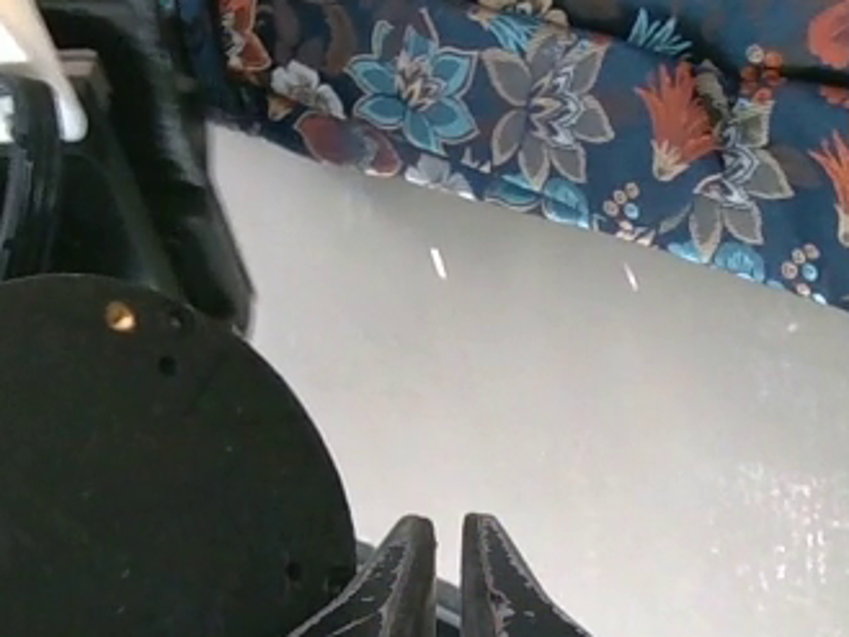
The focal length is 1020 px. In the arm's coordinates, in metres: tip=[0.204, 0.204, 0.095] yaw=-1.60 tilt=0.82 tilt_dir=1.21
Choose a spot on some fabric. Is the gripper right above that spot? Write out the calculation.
Fabric: at (718, 52)
Going straight down, the gripper lands at: (753, 322)
Offset right in the picture ~ -0.012 m
Offset up in the picture ~ 0.052 m
Picture right, in the arm's axes = (cos(yaw), sin(yaw)) = (cos(-1.60), sin(-1.60)) = (-0.029, -1.000)
Picture up, in the arm's axes = (-sin(yaw), cos(yaw)) = (1.000, -0.029)
Move = offset right * picture right + offset up * picture up = -0.012 * (-0.029, -1.000) + 0.052 * (1.000, -0.029) = (0.052, 0.010) m
New position = tip + move = (0.204, 0.204) + (0.052, 0.010) = (0.256, 0.214) m
Length of the move = sqrt(0.052**2 + 0.010**2) = 0.053 m
Lined up (within 0.02 m)? 0.053 >= 0.02, so no
